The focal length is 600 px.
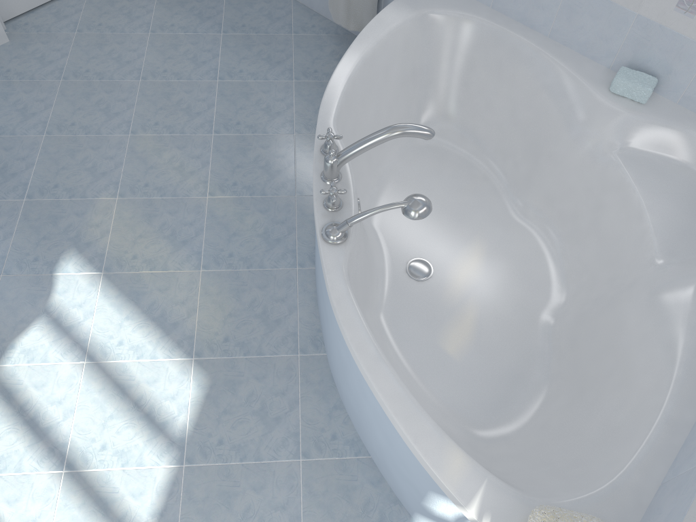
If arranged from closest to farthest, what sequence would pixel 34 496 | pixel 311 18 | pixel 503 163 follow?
pixel 34 496, pixel 503 163, pixel 311 18

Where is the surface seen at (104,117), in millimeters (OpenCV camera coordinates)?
(-1006, -593, 2488)

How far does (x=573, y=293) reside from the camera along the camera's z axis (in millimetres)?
2055

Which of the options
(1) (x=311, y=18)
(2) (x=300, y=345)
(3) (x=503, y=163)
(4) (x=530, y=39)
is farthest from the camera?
(1) (x=311, y=18)

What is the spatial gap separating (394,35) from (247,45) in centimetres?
88

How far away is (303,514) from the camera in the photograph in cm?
167

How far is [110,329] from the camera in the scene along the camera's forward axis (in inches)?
76.8

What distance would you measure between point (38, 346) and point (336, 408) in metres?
0.96

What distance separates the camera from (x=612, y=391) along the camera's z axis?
1627 mm

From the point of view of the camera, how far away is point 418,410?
139cm

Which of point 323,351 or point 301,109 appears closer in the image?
point 323,351

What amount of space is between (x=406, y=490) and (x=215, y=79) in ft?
6.26

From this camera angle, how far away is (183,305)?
79.3 inches

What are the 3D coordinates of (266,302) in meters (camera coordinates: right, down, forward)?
(-0.27, 0.14, 2.04)

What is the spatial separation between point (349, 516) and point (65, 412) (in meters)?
0.89

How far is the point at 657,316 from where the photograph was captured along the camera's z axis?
5.35 feet

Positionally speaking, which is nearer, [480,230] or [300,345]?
[300,345]

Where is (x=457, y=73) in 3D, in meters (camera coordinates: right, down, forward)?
(0.43, -0.74, 2.38)

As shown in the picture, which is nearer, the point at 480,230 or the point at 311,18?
the point at 480,230

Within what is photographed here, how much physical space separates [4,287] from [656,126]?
88.0 inches

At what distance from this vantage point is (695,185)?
1.95 metres

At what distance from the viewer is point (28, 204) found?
87.1 inches

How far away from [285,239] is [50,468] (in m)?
1.03
